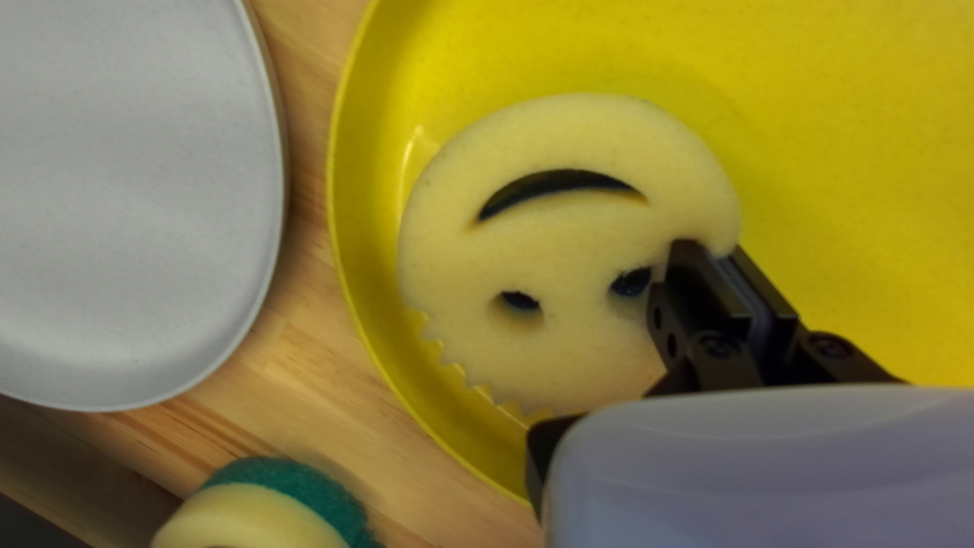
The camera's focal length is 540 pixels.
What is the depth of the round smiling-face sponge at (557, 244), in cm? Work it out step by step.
Physical size ≈ 10.2 cm
Opposite edges: (477, 388), (639, 99)
Size in the image = √((639 - 477)² + (388 - 99)²) = 331 px
Distance = focal length × physical size / size in the image = 540 × 10.2 / 331 = 16.6 cm
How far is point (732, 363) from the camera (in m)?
0.106
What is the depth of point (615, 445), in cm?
7.2
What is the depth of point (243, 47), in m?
0.189
